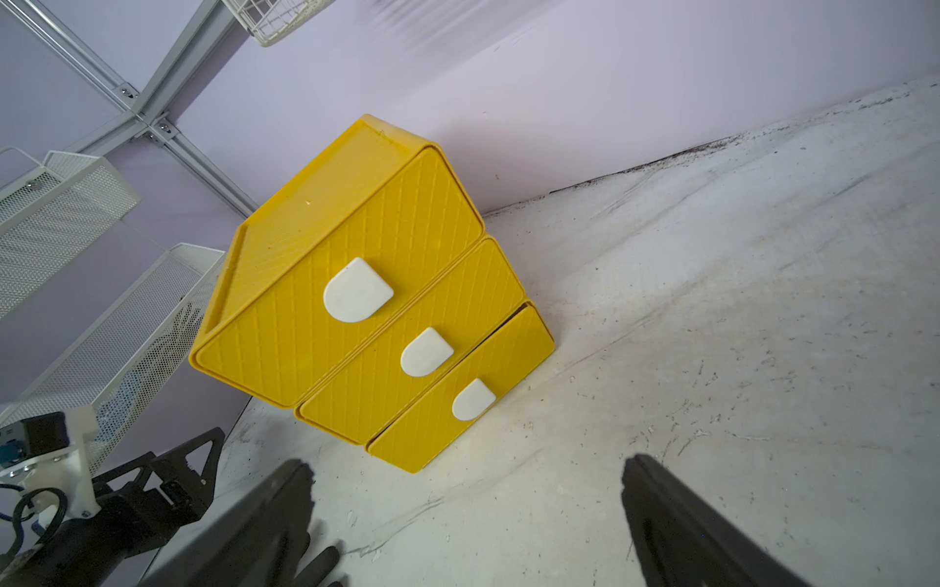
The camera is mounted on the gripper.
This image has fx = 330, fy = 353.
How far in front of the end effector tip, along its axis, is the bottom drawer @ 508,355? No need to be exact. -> about 7 in
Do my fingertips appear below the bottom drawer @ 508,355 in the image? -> yes
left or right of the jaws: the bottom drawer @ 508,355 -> right
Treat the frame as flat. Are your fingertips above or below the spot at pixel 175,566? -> above
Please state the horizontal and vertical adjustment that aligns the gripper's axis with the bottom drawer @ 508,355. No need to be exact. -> right 1 in; down 4 in
